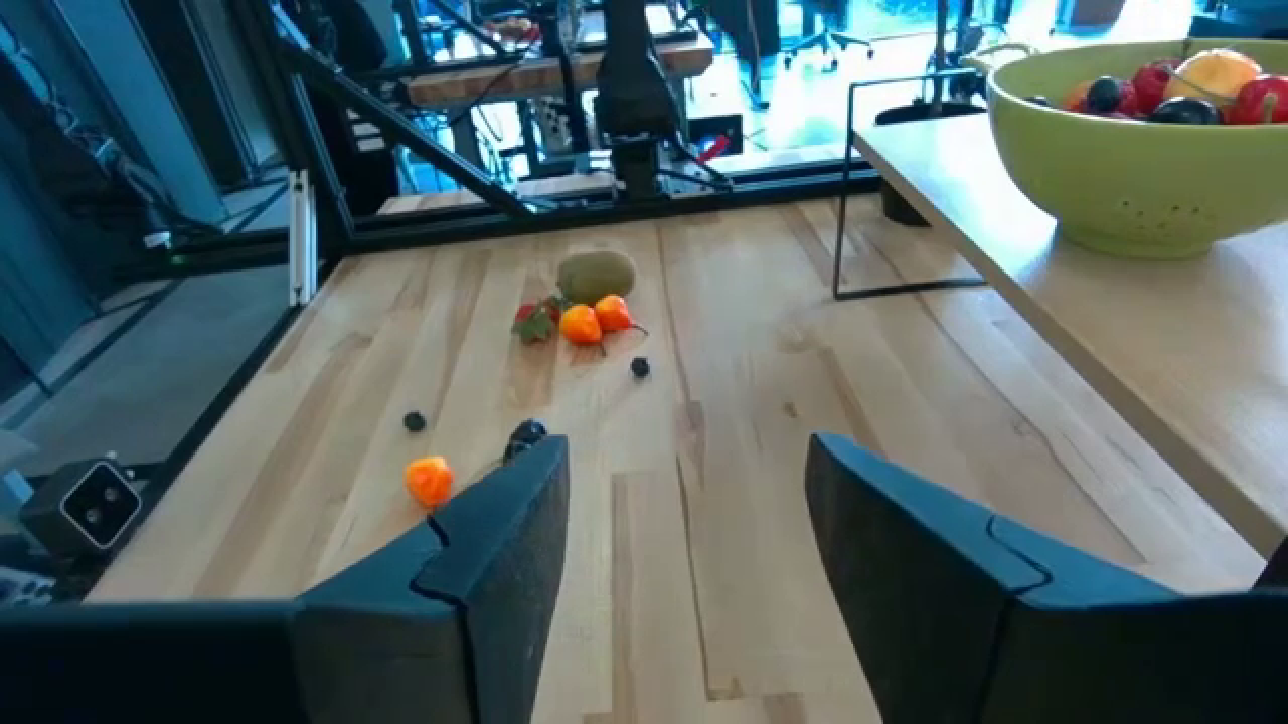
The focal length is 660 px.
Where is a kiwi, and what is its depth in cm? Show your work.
Location: (596, 272)
Edge pixels: (557, 281), (635, 272)
Span in the image = √((635 - 557)² + (281 - 272)²) = 79 px
True span ≈ 7.1 cm
Depth = focal length × true span / span in the image = 660 × 7.1 / 79 = 59.3 cm
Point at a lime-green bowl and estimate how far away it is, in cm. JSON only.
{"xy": [1156, 190], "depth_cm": 24.6}
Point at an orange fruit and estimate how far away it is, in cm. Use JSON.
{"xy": [427, 475], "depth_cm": 40.8}
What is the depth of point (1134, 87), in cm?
29.2
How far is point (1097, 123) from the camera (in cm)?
24.4
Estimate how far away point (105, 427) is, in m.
0.547
